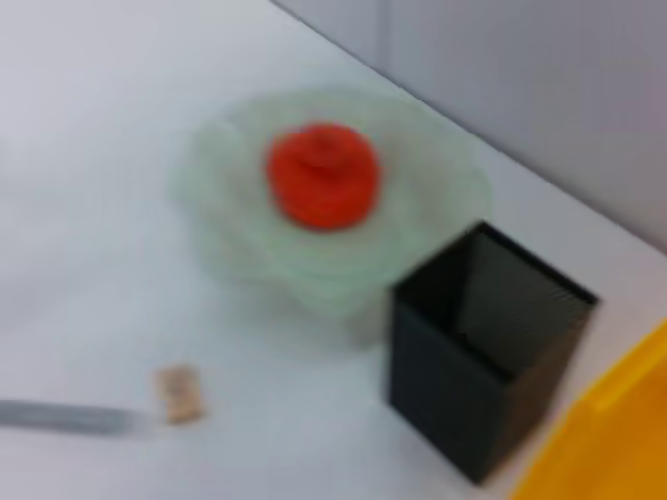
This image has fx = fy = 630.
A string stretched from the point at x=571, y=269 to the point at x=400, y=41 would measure 25 cm.
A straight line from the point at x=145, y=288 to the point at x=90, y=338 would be 5 cm long.
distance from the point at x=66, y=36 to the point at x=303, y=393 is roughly 47 cm
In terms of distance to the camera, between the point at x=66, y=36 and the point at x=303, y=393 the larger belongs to the point at x=66, y=36.
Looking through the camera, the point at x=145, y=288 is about 44 cm away.
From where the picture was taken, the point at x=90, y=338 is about 41 cm away.
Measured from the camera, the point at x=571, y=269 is 45 cm away.
